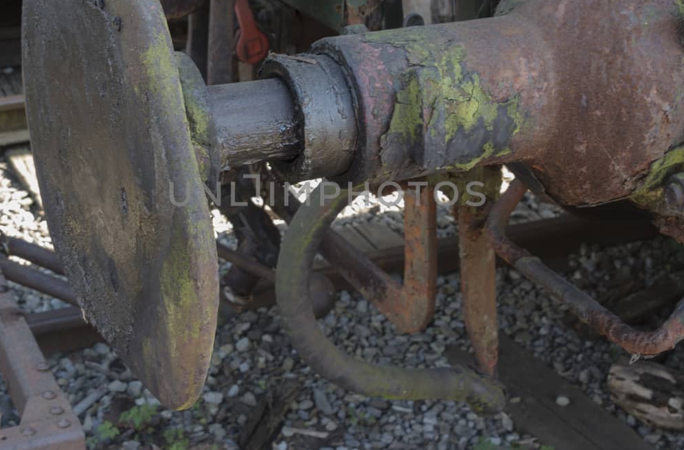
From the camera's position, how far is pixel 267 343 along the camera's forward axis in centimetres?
339

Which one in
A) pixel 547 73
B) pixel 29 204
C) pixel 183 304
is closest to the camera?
pixel 183 304

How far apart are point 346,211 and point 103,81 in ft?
8.96

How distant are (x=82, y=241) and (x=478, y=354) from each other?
1182mm

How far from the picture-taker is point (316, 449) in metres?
2.92

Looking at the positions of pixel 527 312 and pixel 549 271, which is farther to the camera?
pixel 527 312

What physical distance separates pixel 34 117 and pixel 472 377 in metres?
1.28

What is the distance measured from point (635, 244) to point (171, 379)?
2.80 metres

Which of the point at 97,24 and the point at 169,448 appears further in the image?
the point at 169,448

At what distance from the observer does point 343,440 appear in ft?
9.72

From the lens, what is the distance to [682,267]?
3.77 meters

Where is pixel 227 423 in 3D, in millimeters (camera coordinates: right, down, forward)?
(-345, 598, 3025)

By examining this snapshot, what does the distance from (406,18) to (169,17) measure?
1041 millimetres

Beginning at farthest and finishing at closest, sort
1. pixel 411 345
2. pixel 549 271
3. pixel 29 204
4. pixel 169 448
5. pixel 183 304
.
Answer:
pixel 29 204 → pixel 411 345 → pixel 169 448 → pixel 549 271 → pixel 183 304

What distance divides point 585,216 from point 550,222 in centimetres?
81

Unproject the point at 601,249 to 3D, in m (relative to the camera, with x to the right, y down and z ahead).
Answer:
(1.03, 0.09, 3.97)

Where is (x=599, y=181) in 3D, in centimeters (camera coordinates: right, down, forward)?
(47, -8, 183)

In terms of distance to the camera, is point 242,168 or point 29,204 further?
point 29,204

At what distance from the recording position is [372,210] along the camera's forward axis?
14.0 ft

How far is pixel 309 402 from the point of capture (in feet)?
10.2

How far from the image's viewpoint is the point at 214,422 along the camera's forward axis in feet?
9.93

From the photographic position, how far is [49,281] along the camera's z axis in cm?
299

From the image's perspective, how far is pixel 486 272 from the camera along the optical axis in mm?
2601
